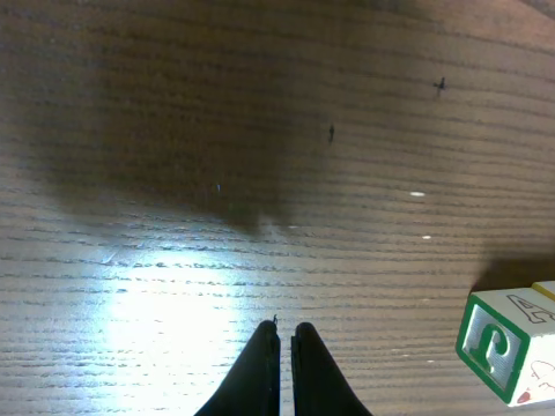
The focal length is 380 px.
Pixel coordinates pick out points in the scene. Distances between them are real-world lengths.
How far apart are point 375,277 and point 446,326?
0.044m

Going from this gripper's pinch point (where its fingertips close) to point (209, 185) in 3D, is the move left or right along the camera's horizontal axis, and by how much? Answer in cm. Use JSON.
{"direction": "left", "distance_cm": 2.1}

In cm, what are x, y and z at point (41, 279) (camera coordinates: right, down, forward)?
(-6.8, 2.0, 10.9)

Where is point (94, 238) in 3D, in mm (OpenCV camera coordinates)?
(-53, 9, 109)

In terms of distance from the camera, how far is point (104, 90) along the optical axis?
0.320 ft

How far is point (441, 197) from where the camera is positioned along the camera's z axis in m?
0.131

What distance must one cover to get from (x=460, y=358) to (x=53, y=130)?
6.58 inches

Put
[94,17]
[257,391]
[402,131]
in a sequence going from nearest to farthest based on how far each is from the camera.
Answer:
[257,391], [94,17], [402,131]

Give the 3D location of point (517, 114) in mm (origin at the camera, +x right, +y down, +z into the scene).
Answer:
(84, -32, 128)

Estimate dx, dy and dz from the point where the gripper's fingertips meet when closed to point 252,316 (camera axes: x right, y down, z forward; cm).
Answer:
(-1.0, 0.3, 3.4)

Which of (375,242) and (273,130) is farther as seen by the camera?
(375,242)

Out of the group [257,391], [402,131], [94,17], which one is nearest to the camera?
[257,391]

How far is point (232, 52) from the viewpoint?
0.333 feet

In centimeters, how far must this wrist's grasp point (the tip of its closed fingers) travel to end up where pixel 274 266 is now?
3.3

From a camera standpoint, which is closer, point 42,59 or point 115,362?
point 42,59

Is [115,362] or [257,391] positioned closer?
[257,391]

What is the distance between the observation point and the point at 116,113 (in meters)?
0.100

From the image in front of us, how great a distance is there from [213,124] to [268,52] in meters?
0.025

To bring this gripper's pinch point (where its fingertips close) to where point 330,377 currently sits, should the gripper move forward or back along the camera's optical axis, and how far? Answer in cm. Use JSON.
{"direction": "back", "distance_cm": 3.0}

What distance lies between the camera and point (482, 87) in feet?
0.399

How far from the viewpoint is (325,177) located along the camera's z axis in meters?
0.119

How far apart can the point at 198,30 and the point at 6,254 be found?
8.1 cm

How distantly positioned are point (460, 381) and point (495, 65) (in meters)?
0.133

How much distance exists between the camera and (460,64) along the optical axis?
4.62 inches

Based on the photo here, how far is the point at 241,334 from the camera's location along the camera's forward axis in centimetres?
13.0

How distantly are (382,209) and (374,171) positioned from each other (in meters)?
0.014

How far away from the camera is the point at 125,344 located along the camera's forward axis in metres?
0.122
